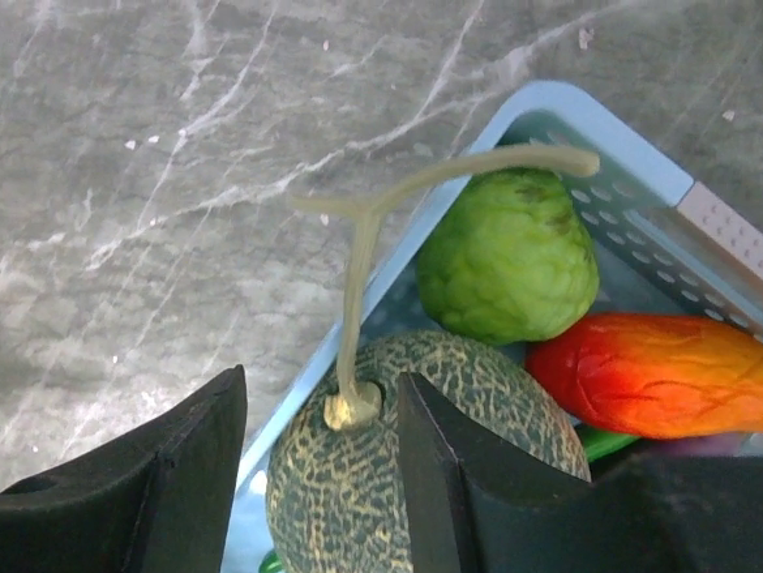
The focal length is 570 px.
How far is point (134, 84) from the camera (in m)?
0.249
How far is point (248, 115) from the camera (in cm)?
25.3
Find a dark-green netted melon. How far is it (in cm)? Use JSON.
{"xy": [335, 512], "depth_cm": 17.3}
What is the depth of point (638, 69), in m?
0.253
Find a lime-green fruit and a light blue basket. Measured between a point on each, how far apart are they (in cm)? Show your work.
Lime-green fruit: pixel (508, 270), depth: about 19.8 cm
Light blue basket: pixel (689, 261), depth: about 21.5 cm
Offset in the image plane: about 7.5 cm
Depth offset = 21.5 - 19.8 = 1.7 cm
Total distance = sqrt(offset in the image plane^2 + depth offset^2) = sqrt(7.5^2 + 1.7^2) = 7.7 cm
